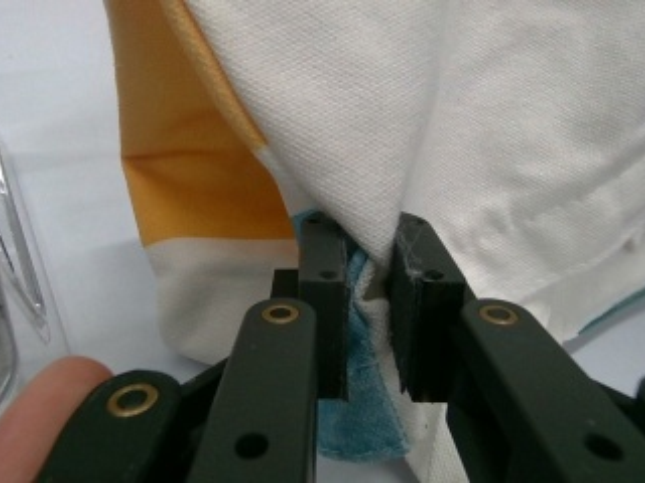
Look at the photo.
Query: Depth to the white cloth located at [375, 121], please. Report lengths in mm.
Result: 95
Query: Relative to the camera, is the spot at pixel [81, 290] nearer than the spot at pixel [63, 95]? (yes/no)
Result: yes
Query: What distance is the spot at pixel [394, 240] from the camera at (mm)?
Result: 95
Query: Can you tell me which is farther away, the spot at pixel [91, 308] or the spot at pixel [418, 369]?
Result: spot at pixel [91, 308]
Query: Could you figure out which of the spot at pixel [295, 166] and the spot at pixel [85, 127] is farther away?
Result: spot at pixel [85, 127]
